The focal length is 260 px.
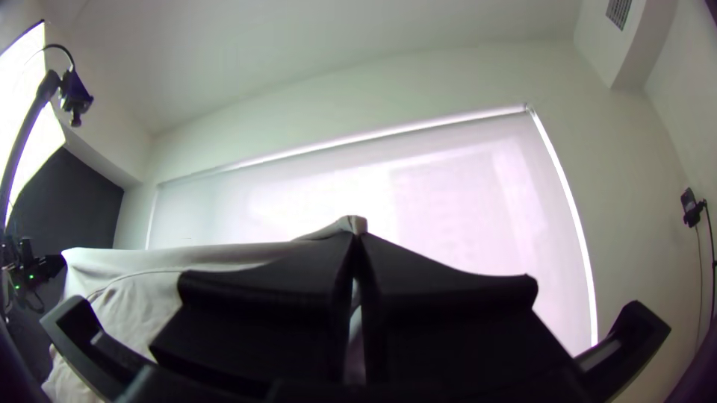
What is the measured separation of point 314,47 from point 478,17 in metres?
0.660

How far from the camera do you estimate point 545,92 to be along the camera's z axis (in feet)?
2.558

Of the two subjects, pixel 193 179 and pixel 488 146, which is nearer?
pixel 488 146

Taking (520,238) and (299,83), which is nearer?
(520,238)

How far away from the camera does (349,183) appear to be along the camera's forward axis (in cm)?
80.2

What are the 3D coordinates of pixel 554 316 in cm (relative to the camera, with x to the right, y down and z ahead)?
(58.1, 43.2, 49.1)

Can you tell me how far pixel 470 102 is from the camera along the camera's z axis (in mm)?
813

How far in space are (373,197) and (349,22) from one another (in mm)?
616

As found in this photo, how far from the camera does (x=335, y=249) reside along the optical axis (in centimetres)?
7.3

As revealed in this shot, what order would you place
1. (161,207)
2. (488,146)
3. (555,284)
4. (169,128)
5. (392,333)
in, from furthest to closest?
(169,128) > (161,207) > (488,146) > (555,284) > (392,333)

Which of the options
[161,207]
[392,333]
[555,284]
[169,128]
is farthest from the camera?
[169,128]

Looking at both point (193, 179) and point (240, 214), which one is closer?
point (240, 214)

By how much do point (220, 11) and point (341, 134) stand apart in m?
0.649

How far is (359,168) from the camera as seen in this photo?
2.677ft

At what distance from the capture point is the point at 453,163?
0.766 m

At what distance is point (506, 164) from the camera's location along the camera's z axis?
2.387 ft

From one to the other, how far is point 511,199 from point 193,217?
1168 mm

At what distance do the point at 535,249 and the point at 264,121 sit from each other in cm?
107.0

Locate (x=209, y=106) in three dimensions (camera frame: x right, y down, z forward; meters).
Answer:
(-0.721, -0.314, 1.079)

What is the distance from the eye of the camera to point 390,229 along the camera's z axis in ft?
2.373

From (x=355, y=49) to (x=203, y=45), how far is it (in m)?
0.618

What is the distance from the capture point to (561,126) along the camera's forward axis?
715 mm

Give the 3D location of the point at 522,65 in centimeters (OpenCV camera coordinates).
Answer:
(69.2, -44.1, 84.5)
